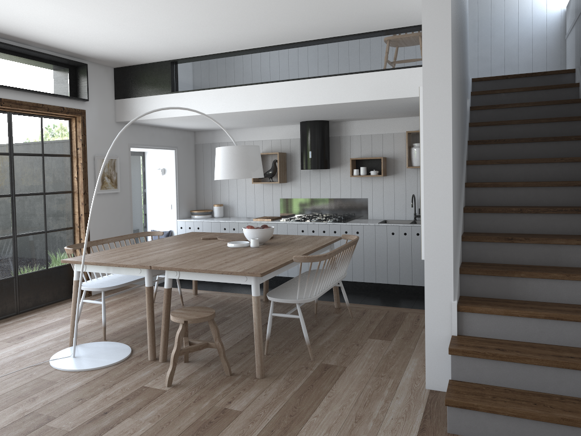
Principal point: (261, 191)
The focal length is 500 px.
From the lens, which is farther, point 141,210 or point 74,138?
point 141,210

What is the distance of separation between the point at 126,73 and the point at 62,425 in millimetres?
4545

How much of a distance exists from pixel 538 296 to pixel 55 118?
5128mm

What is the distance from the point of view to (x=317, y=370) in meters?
3.63

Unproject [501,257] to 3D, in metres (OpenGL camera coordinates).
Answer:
(1.72, -0.47, -3.58)

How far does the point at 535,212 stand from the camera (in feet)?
12.2

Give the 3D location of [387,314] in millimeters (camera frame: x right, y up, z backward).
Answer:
(1254, -1230, -4989)

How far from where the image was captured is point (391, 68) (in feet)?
16.5

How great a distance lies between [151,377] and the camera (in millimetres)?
3577

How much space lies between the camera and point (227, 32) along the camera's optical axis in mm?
4975

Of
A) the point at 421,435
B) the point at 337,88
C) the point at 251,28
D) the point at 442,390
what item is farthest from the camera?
the point at 337,88

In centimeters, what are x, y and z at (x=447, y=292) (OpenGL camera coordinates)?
(119, -65, -320)

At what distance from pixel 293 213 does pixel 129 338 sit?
3.64m

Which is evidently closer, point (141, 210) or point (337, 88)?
point (337, 88)

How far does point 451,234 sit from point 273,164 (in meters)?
4.47

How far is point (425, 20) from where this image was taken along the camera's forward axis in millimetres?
3192

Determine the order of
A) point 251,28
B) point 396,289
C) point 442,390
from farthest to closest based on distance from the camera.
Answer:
1. point 396,289
2. point 251,28
3. point 442,390

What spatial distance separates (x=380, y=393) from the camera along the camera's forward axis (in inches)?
127

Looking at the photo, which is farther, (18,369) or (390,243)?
(390,243)

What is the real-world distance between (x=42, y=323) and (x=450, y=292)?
3878mm

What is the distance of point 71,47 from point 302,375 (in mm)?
4155

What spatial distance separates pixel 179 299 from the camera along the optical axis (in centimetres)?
581

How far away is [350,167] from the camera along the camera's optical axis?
691cm
